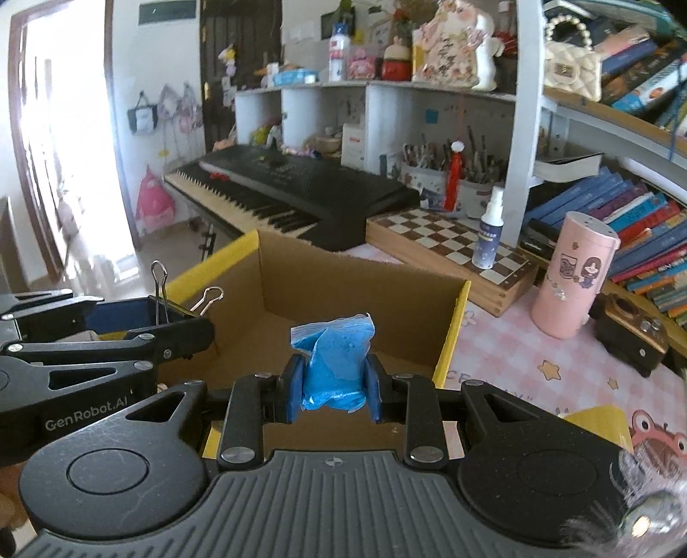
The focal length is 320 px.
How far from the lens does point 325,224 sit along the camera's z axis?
0.579 meters

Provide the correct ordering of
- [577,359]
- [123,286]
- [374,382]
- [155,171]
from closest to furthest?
[374,382] → [577,359] → [123,286] → [155,171]

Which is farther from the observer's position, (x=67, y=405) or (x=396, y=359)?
(x=396, y=359)

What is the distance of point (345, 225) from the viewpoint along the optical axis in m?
0.564

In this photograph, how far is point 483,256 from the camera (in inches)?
16.14

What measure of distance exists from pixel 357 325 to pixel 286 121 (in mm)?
1012

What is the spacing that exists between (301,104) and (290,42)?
1.552ft

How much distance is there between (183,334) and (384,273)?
0.198 m

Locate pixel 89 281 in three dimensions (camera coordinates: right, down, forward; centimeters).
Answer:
(-173.1, -2.5, 182.1)

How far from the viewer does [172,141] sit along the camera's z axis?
2007 millimetres

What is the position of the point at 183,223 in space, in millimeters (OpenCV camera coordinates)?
(-1199, -497, 2371)

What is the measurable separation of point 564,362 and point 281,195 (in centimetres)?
64.6

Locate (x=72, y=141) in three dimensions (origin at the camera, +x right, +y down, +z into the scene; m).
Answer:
(-2.161, -1.206, 1.815)

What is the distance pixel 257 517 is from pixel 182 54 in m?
2.646

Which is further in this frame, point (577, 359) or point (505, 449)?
point (577, 359)

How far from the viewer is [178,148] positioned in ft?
6.772

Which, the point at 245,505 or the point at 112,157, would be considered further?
the point at 112,157

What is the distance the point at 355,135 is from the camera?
0.805 meters

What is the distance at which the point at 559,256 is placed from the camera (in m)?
0.334

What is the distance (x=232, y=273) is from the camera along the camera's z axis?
328 mm

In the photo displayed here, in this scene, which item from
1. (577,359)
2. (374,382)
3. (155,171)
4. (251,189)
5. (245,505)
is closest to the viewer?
(245,505)

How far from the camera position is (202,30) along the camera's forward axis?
1663 millimetres

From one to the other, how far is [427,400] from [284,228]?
1.806ft
